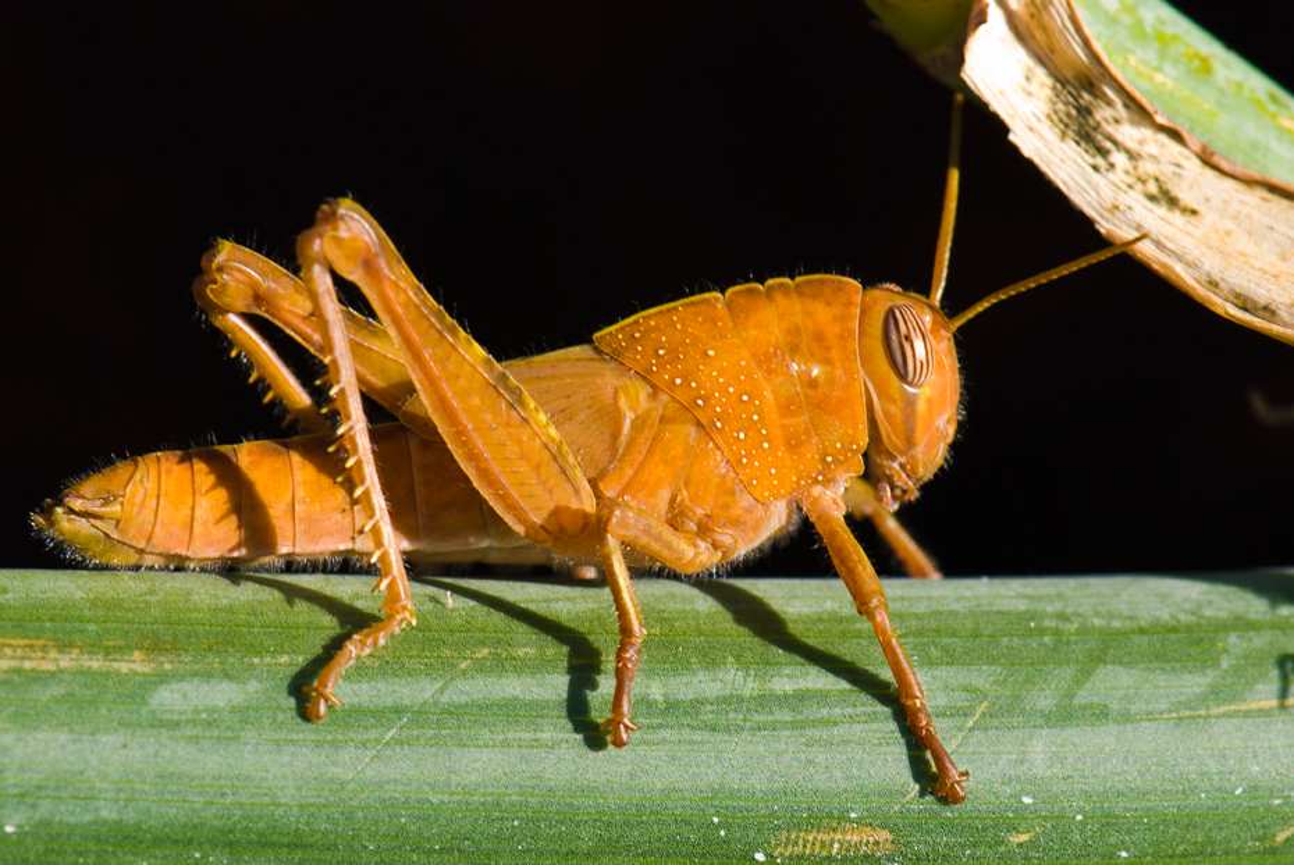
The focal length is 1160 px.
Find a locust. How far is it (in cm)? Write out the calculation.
Position in the image: (551, 441)
Endpoints: (34, 516), (1136, 241)
Size in pixels = √((1136 - 34)² + (516 - 241)²) = 1136 px
Physical size ≈ 5.5 cm
Distance = focal length × physical size / size in pixels = 1160 × 5.5 / 1136 = 5.6 cm
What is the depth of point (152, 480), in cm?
5.2
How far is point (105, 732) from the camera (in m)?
0.037
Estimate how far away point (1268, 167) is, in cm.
4.6
